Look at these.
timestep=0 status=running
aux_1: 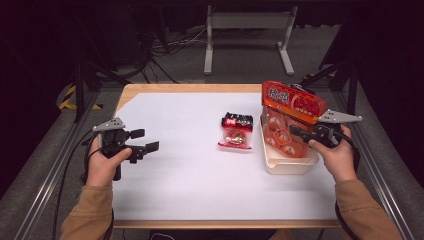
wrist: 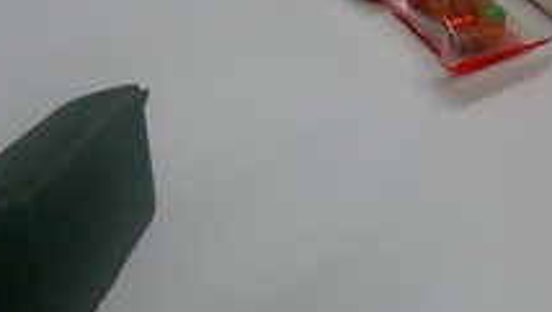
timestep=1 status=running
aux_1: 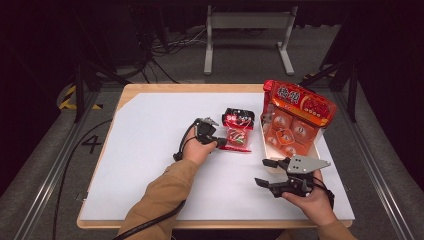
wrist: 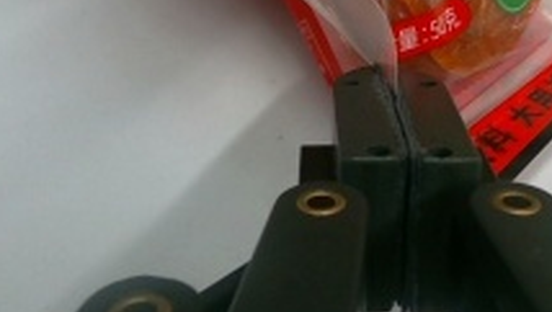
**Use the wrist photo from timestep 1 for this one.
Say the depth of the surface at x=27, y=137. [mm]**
About 106 mm from the camera.

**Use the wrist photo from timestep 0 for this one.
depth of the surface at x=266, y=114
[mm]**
Around 283 mm.

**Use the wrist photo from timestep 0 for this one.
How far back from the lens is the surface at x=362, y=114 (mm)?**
298 mm, roughly.

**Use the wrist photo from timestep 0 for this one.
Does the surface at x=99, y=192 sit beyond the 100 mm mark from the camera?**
No.

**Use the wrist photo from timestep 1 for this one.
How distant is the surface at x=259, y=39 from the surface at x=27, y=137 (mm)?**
Just about 49 mm.

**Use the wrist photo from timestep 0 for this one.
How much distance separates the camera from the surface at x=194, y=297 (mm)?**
Maybe 219 mm.

